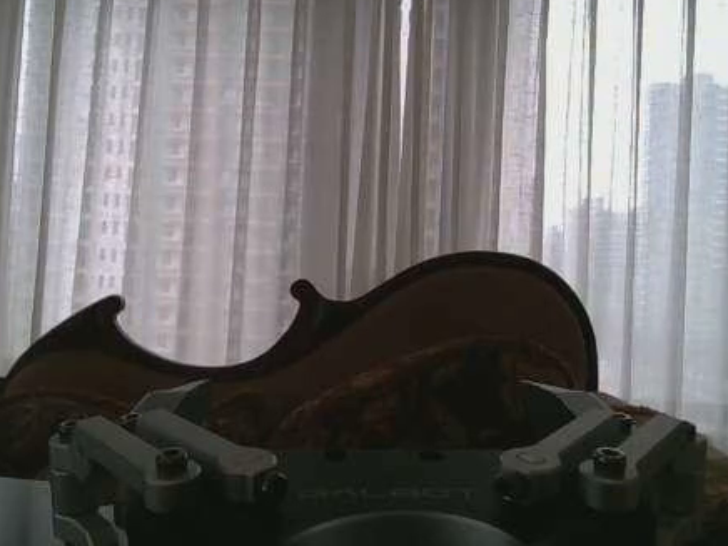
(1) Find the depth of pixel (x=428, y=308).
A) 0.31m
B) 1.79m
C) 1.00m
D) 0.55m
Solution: B
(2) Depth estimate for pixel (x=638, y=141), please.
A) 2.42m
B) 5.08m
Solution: A
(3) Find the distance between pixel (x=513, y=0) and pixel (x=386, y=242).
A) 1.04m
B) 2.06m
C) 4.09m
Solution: A
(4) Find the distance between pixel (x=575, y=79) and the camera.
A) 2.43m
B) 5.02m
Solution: A
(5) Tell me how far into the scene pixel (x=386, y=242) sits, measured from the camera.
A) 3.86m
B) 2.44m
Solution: B
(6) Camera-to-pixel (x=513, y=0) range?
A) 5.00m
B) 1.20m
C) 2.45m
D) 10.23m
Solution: C
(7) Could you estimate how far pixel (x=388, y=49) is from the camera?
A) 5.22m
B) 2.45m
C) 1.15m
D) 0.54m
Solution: B
